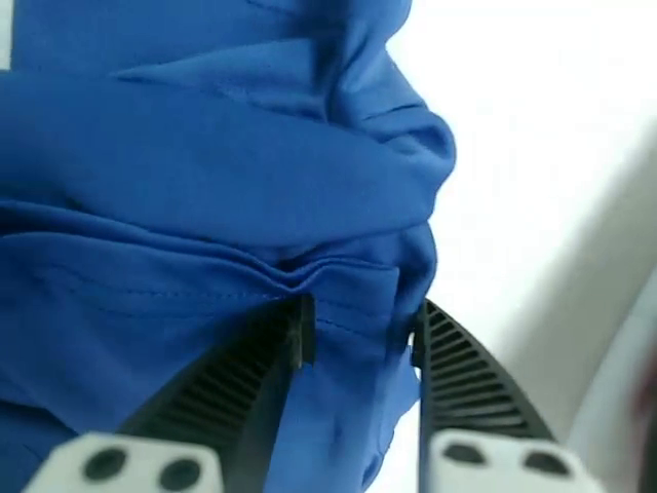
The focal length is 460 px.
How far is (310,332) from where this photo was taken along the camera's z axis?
0.128 m

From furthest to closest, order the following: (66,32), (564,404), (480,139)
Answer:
1. (564,404)
2. (480,139)
3. (66,32)

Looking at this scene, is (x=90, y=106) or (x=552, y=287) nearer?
(x=90, y=106)

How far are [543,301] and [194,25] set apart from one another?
0.129m

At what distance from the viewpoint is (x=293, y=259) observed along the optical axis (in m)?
0.132

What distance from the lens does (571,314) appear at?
0.149 metres

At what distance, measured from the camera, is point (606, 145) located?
0.136m

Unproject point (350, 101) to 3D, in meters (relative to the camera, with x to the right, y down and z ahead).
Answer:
(0.003, -0.037, 0.119)

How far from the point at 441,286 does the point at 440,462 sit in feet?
0.259

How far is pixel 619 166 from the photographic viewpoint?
0.452ft

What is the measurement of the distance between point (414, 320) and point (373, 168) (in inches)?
1.68

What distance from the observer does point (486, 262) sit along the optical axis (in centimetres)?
14.5

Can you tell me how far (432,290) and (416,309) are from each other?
0.020 meters

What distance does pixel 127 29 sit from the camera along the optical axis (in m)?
0.116

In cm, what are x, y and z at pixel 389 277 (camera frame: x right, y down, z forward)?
(1.4, 0.9, 12.9)

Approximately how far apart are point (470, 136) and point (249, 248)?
7.1cm

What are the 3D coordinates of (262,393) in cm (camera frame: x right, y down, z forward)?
(-1.6, 3.1, 9.7)

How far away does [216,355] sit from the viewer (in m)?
0.103

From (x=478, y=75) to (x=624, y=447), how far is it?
116 millimetres

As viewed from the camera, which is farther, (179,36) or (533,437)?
(179,36)

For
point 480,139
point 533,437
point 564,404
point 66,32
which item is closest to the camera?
point 533,437

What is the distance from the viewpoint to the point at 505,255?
0.473ft
